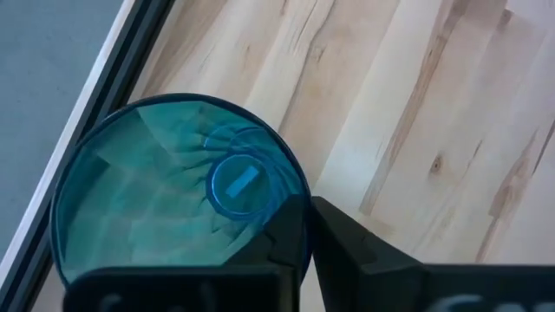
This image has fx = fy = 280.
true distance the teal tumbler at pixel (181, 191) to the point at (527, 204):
0.289 m
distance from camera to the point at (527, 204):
0.245 m
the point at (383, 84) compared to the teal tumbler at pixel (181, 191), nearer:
the teal tumbler at pixel (181, 191)
